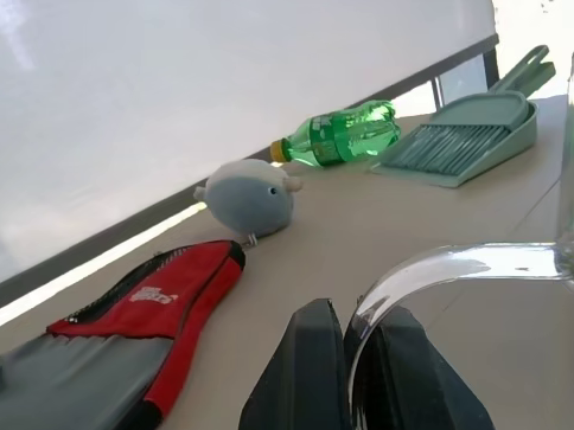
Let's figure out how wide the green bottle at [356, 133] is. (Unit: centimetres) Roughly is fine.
6
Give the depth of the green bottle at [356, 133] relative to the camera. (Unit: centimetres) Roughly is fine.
56
